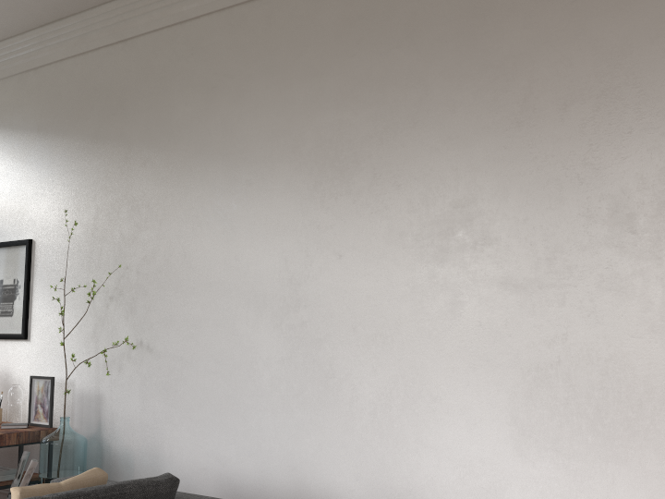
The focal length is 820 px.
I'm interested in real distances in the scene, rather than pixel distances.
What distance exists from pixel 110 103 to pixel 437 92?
289 centimetres

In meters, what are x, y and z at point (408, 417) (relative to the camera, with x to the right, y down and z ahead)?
(0.42, 0.91, 4.47)

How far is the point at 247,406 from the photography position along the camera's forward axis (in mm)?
5182

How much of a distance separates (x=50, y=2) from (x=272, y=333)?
3.31 metres

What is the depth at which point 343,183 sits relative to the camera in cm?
488

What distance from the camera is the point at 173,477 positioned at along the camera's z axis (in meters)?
3.91

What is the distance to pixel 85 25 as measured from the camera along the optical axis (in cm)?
654

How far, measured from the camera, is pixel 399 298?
457 centimetres

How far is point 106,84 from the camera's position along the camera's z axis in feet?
20.8

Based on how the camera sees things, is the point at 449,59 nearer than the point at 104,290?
Yes

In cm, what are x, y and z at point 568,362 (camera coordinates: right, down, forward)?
(115, 55, 396)

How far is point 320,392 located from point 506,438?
1.20 meters

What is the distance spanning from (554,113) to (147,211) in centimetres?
309

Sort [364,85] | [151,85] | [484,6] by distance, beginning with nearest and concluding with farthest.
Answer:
[484,6]
[364,85]
[151,85]

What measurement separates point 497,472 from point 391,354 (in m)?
0.86

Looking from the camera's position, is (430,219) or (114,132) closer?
(430,219)

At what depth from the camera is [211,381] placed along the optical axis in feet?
17.7

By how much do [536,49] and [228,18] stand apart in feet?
7.59

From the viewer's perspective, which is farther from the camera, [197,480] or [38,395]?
[38,395]

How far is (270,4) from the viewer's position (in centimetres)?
537

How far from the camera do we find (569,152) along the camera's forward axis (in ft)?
13.3

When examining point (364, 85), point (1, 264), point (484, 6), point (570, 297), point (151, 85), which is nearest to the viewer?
point (570, 297)

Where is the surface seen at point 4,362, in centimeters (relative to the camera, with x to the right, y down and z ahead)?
(-271, 93, 684)
